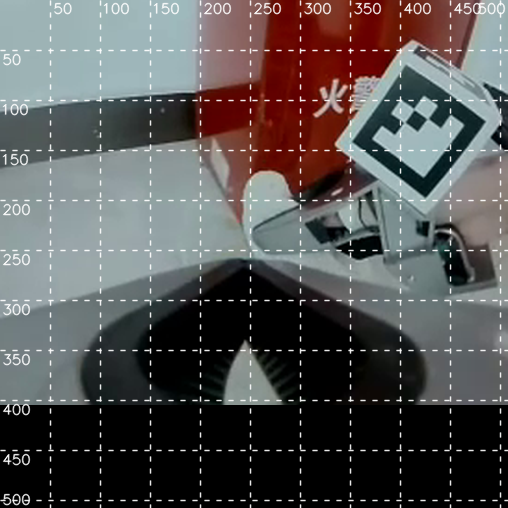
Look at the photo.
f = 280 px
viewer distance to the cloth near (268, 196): 24.0 cm
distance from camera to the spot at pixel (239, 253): 32.3 cm
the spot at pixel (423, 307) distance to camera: 7.5 cm
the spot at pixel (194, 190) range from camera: 37.9 cm
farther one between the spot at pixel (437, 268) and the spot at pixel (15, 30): The spot at pixel (15, 30)
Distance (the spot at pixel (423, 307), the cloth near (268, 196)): 17.2 cm
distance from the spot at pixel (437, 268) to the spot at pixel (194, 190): 29.3 cm
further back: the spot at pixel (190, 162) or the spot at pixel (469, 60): The spot at pixel (469, 60)
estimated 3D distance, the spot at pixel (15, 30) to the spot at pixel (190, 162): 30.3 cm
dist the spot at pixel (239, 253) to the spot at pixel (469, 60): 87.3 cm
